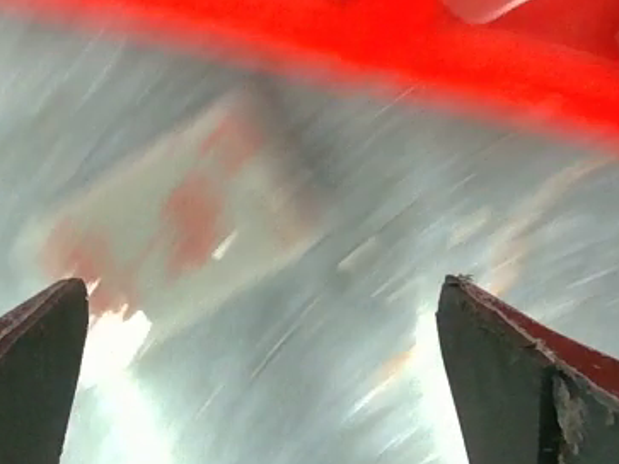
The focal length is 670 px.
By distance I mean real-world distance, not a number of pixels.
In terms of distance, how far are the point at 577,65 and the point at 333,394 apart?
0.532ft

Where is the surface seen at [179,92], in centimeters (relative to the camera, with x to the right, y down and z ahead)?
(-5.8, -6.2, 29.2)

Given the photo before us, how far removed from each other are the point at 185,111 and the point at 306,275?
90 mm

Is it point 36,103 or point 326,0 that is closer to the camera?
point 326,0

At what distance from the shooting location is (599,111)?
0.247 meters

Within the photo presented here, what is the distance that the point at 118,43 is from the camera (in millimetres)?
294

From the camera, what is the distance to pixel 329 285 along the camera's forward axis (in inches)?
11.40

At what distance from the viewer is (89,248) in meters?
0.268

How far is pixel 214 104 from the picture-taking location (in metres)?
0.291

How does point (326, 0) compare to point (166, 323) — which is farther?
point (166, 323)

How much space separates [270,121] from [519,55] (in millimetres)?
106

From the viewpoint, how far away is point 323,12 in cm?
24.4

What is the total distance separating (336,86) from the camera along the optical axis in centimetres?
28.9

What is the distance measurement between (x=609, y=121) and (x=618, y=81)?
0.016 m

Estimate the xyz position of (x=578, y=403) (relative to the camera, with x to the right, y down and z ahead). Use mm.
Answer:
(34, 22, 87)

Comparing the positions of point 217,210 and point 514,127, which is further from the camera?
point 514,127

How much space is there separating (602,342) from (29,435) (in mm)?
241

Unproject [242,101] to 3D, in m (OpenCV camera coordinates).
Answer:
(-0.029, -0.057, 0.290)

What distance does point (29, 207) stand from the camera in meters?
0.296

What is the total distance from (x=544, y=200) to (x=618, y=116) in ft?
0.163

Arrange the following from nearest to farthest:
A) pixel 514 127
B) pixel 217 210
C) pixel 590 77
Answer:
pixel 590 77, pixel 217 210, pixel 514 127

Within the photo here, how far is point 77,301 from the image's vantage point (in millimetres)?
142

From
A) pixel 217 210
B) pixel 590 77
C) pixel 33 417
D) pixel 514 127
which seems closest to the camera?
pixel 33 417
